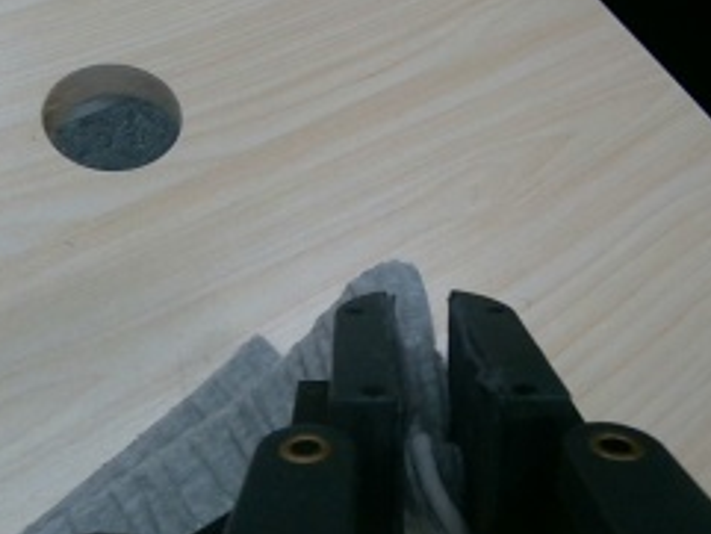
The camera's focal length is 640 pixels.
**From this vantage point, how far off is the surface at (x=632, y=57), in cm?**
That's 33.8 centimetres.

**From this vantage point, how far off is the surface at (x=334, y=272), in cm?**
That's 24.3 centimetres.

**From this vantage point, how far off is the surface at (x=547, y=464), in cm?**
That's 7.2 centimetres.

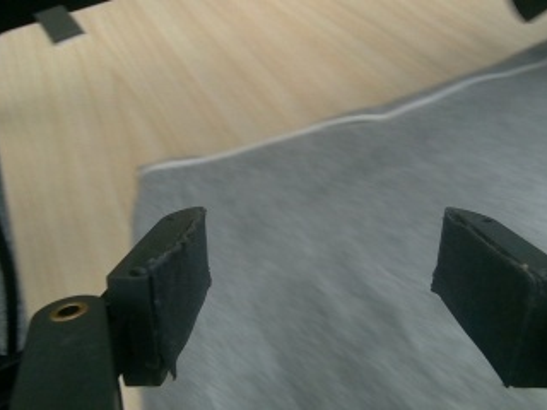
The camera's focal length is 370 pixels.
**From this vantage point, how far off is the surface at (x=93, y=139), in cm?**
That's 19.5 centimetres.

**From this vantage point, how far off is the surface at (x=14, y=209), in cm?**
That's 17.3 centimetres.

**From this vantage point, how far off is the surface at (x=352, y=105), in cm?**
That's 19.4 centimetres.

